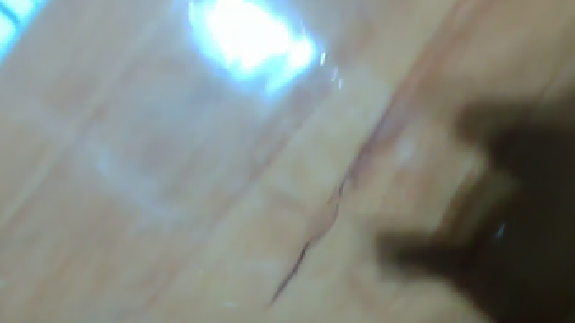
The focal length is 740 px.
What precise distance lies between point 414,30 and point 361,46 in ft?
0.109

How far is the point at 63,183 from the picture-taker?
47.5cm

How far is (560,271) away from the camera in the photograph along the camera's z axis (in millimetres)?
462

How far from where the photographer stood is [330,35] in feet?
1.493

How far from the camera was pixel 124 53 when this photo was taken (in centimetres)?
46.4

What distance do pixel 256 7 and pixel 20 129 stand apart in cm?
16.4

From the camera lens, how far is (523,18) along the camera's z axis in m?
0.447

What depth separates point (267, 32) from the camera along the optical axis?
1.500 feet

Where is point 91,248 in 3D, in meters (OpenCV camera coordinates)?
(-0.124, 0.055, 0.478)

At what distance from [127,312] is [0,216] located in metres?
0.099

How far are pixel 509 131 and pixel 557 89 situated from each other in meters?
0.038

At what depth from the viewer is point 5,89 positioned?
47.0cm

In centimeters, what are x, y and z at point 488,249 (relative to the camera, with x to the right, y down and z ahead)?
(12.7, 5.6, 46.3)

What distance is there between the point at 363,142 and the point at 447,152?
5.3 centimetres

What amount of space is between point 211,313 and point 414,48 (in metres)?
0.211

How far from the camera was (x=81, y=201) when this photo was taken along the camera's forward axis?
18.70 inches

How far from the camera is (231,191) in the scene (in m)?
0.469

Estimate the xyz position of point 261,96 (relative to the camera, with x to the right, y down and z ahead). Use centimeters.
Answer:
(-1.6, -4.0, 46.1)
